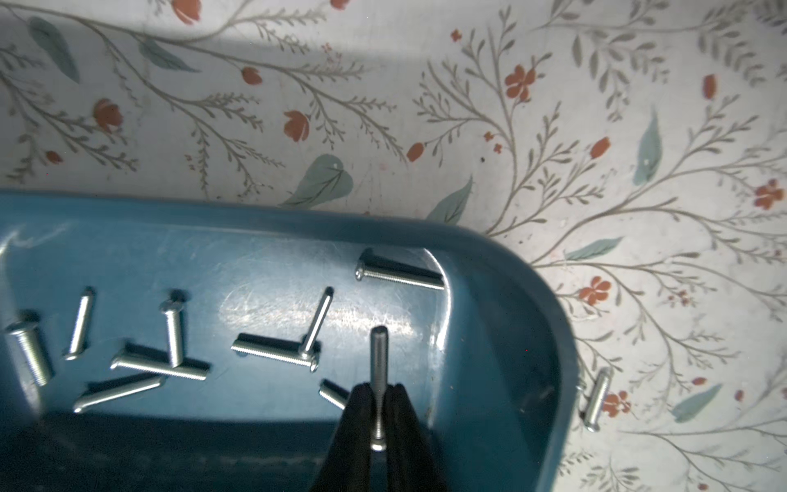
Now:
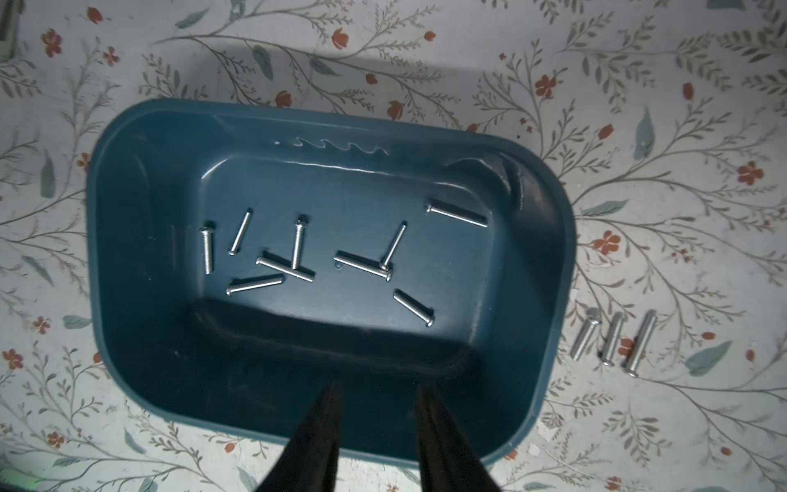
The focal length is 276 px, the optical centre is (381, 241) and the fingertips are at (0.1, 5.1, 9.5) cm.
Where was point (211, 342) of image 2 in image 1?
[70, 475]
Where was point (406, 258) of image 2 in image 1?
[336, 336]
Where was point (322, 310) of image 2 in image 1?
[229, 409]
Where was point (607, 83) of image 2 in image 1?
[605, 77]
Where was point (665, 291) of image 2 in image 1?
[657, 339]
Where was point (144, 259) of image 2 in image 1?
out of view
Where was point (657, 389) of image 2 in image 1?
[640, 440]
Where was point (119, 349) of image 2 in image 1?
out of view
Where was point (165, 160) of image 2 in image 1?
out of view
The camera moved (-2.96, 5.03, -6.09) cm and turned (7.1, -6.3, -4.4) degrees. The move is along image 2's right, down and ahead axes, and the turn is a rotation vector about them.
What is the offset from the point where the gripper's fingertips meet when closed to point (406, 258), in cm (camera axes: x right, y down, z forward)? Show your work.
In image 1: (336, 336)
Lens distortion: small
Without the rotation = (336, 336) rotated by (-7.1, 6.3, 4.4) degrees = (356, 372)
Parallax in y = 372 - 258 = 114 px
Pixels from centre = 372 - 241 = 131 px
Depth = (focal length × move down - pixels from centre × move ahead) / parallax = (276 × 5.03 - 131 × (-6.09)) / 114 = (1388.28 - (-797.79)) / 114 = 2186.07 / 114 = 19.2 cm
Right of the camera = (x - centre x) × depth / focal length = (406 - 381) × 19.2 / 276 = 1.7 cm
Down from the camera = (y - centre y) × depth / focal length = (258 - 241) × 19.2 / 276 = 1.2 cm
Offset = (right, down, depth) - fingertips = (1.7, 1.2, 19.2) - (0.1, 5.1, 9.5) = (1.6, -3.9, 9.7) cm
Between the fingers? no
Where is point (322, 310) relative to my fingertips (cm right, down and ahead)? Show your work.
In image 1: (229, 409)
Lens distortion: small
Without the rotation = (229, 409) rotated by (-7.1, 6.3, 4.4) degrees = (242, 436)
Parallax in y = 436 - 310 = 126 px
Pixels from centre = 436 - 241 = 195 px
Depth = (focal length × move down - pixels from centre × move ahead) / parallax = (276 × 5.03 - 195 × (-6.09)) / 126 = (1388.28 - (-1187.55)) / 126 = 2575.83 / 126 = 20.4 cm
Right of the camera ≈ -4.4 cm
Down from the camera ≈ 4.8 cm
Offset = (right, down, depth) - fingertips = (-4.4, 4.8, 20.4) - (0.1, 5.1, 9.5) = (-4.5, -0.3, 10.9) cm
Between the fingers? no
